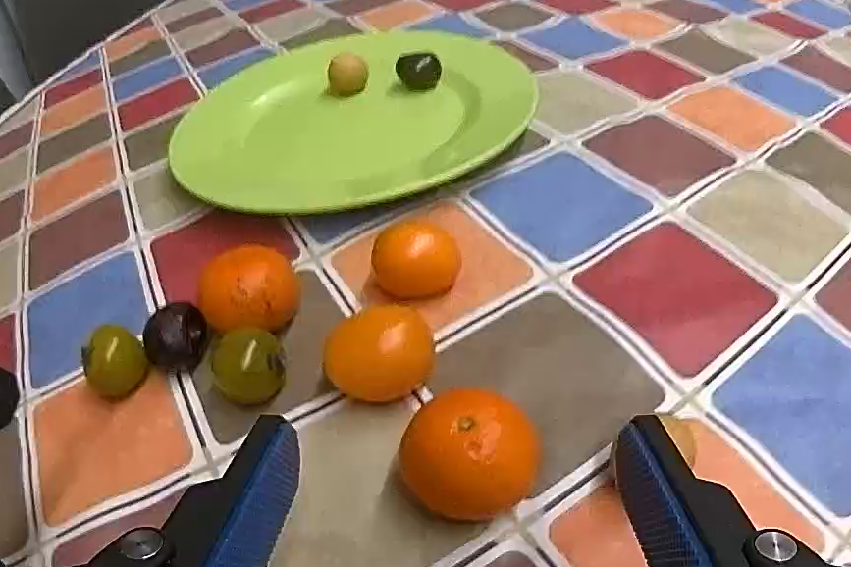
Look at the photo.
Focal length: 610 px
**What's the z-distance of the orange at (473,450) from the camera?**
0.158 m

**Set the gripper width for the orange at (473,450): how wide is it?**
0.039 m

**Please estimate how far the dark fruit at (179,331) lies from the orange at (473,450).**
0.125 m

